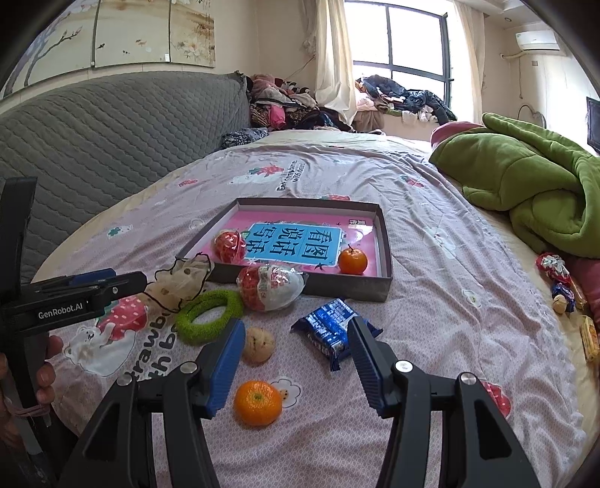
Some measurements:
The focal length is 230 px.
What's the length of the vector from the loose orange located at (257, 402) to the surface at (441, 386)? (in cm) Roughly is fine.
14
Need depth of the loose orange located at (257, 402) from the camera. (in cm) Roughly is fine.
16
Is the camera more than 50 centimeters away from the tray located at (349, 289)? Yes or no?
No
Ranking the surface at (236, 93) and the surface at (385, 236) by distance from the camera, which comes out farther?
surface at (236, 93)
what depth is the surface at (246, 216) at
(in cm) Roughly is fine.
47
